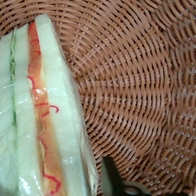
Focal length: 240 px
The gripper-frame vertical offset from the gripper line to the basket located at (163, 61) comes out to 0.068 meters up.
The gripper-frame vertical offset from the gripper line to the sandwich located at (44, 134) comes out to 0.031 meters up.
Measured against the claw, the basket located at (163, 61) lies right.
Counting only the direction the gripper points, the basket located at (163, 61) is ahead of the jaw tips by 0.058 meters.
